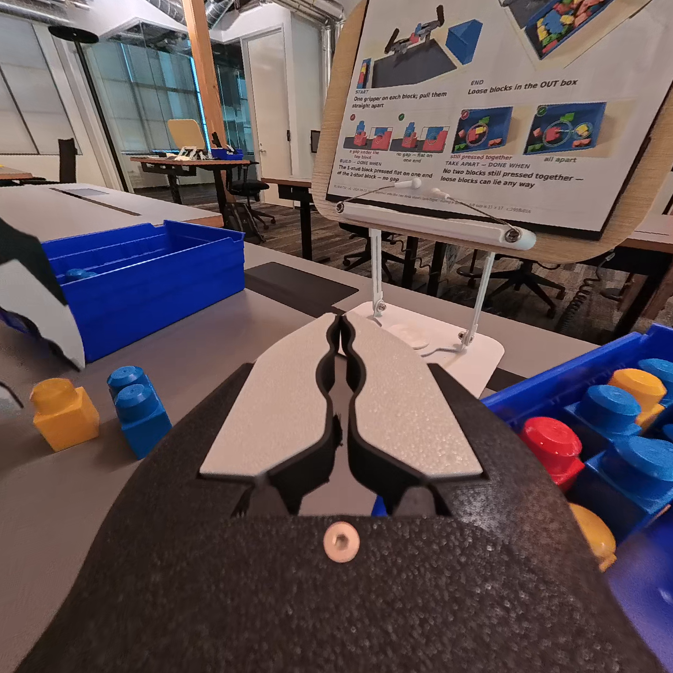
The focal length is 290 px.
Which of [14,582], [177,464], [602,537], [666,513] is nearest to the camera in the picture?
[177,464]

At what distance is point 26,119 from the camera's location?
4.988m

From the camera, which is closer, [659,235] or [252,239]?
[659,235]

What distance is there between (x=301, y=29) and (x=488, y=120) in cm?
578.7

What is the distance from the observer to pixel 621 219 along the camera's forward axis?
21.3 cm

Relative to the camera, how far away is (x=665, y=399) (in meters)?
0.207

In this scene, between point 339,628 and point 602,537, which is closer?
point 339,628

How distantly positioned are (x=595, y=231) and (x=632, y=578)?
234mm

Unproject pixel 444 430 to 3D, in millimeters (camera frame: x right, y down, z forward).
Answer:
(27, 23, 73)

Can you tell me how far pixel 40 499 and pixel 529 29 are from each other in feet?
1.741

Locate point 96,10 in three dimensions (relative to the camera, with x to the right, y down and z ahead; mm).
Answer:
(-3510, -4791, 4352)

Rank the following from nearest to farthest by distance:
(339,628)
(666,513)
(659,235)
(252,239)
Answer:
(339,628)
(666,513)
(659,235)
(252,239)

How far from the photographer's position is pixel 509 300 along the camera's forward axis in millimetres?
2171

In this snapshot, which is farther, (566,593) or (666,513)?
(666,513)

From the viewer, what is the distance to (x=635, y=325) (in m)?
1.897

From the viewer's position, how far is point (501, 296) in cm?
222.8

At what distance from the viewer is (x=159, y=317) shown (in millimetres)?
423

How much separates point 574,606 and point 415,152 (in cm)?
35.1

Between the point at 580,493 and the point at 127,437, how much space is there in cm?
31.7

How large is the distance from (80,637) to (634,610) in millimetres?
271

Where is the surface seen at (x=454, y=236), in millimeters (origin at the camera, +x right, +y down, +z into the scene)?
(113, -96, 280)

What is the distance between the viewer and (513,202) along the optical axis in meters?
0.251

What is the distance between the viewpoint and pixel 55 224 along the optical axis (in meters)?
0.707
